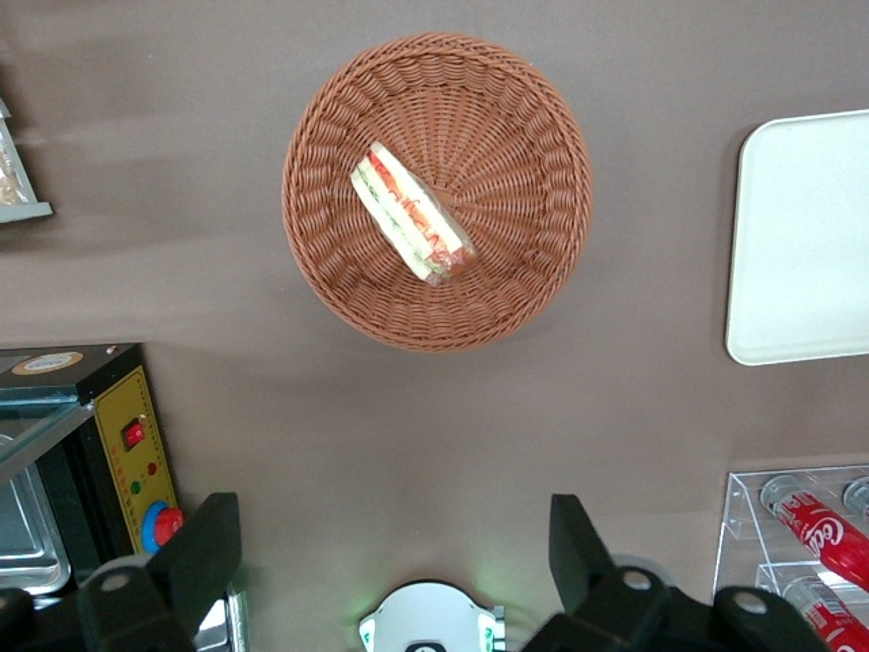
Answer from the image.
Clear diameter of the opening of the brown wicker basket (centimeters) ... 27.4
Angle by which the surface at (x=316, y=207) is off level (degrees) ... 59
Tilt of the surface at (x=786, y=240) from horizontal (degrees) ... 0
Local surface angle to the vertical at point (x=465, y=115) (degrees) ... 87
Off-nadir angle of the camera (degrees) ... 18
